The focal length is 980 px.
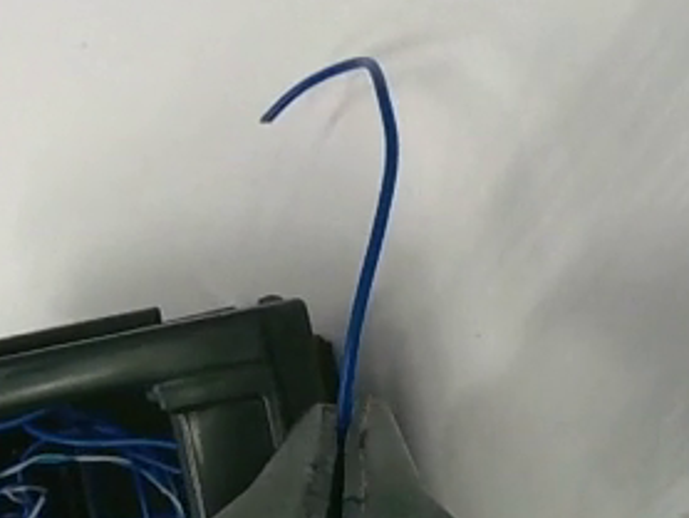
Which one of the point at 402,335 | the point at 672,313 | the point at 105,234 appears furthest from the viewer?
the point at 105,234

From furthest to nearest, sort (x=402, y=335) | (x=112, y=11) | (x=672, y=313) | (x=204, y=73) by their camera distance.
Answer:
(x=112, y=11)
(x=204, y=73)
(x=402, y=335)
(x=672, y=313)

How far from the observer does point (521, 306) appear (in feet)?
0.543

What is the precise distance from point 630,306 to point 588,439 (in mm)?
25

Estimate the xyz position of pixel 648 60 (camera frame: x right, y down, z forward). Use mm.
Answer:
(44, -28, 140)

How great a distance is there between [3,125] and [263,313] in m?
0.188

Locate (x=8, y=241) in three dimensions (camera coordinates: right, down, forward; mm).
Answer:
(-113, -6, 336)

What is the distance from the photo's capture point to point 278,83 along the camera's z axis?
0.680 ft

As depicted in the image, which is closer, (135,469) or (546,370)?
(546,370)

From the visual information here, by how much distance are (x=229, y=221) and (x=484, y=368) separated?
0.081 m

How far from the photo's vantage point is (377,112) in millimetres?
186

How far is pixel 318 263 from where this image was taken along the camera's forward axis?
8.13 inches

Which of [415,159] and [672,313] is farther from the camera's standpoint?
[415,159]

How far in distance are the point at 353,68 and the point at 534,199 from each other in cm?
4.9

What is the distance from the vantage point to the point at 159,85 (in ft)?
0.798

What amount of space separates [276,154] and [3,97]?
14.5 cm

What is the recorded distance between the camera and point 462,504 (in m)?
0.184

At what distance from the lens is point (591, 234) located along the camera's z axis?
0.500ft

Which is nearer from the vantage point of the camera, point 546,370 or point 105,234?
point 546,370

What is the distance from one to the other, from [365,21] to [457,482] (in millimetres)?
88

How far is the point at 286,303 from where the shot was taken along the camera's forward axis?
17.3 centimetres

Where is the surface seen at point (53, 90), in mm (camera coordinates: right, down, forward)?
(-85, -49, 290)

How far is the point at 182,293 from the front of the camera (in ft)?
0.827
